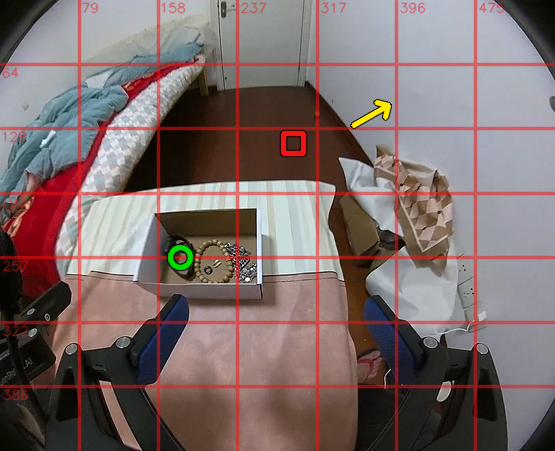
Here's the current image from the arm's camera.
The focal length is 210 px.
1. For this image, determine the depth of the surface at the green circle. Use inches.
13.5 inches
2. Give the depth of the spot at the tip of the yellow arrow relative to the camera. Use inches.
30.9 inches
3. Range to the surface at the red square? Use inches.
49.9 inches
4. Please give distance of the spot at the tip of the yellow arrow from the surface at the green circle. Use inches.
41.9 inches
